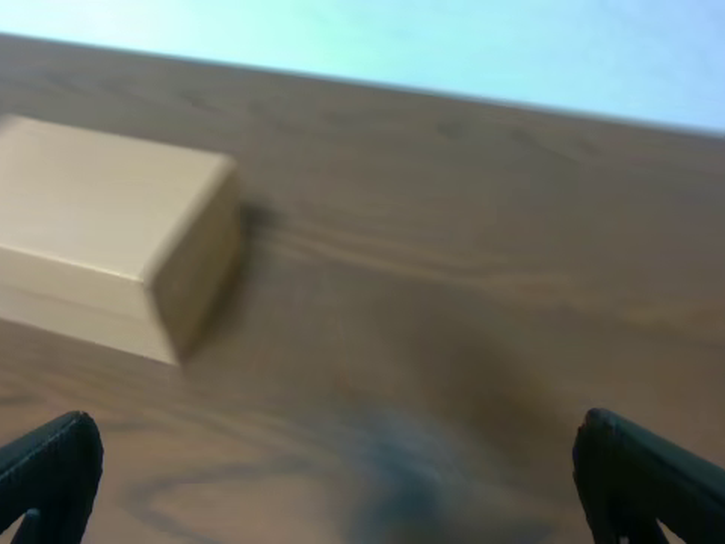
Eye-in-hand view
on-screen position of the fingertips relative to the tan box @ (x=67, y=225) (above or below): below
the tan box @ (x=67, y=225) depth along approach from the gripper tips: 22.7 cm
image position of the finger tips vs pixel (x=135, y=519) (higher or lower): higher
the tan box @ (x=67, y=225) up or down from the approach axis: down
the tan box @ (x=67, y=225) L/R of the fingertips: left
